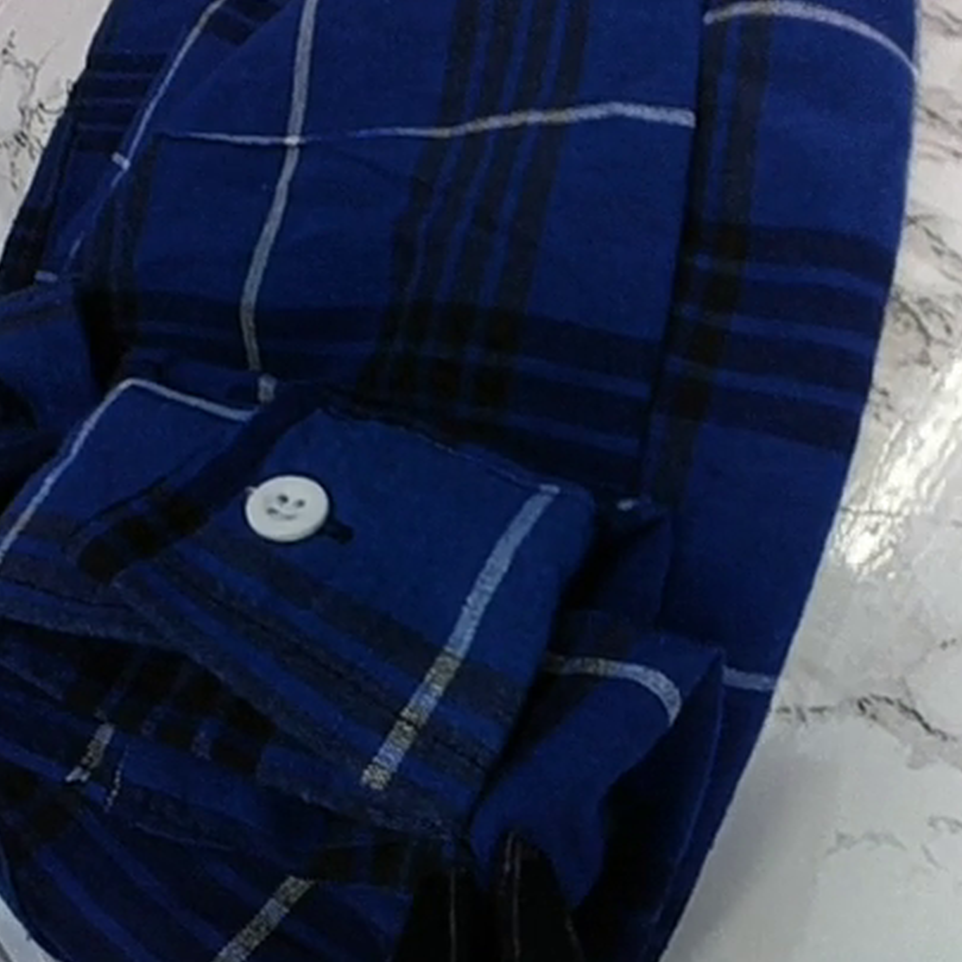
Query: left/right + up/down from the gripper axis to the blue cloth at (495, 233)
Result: right by 8 mm, up by 66 mm
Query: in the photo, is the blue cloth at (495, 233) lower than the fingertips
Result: no
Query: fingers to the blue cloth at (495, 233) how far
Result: about 115 mm
